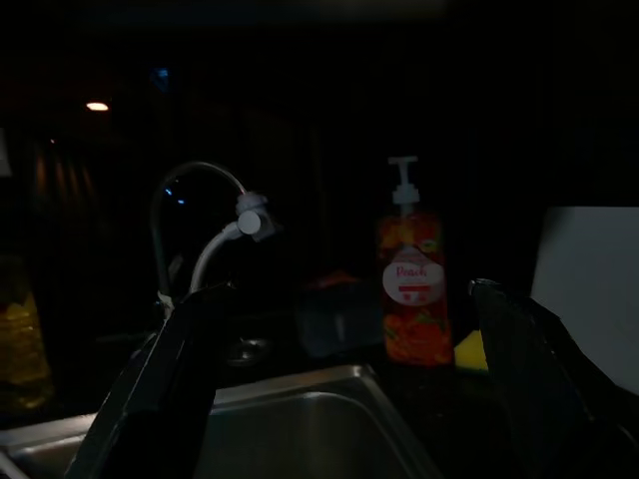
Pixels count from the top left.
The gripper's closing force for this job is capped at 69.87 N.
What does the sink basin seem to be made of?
It seems to be made of metal, probably stainless steel.
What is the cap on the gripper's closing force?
69.87 N
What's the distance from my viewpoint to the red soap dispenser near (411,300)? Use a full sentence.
The distance from the camera to the red soap dispenser near (411,300) is 49.4 centimetres.
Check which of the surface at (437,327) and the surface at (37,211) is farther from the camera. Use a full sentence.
For the surface at (437,327) versus the surface at (37,211), the deeper object is the surface at (37,211).
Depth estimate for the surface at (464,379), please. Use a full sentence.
The camera sees the surface at (464,379) at a depth of 47.7 centimetres.
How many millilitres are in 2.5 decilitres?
250 millilitres
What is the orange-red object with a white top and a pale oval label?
It is a pump bottle with a label that reads "Peach".
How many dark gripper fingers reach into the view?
Two
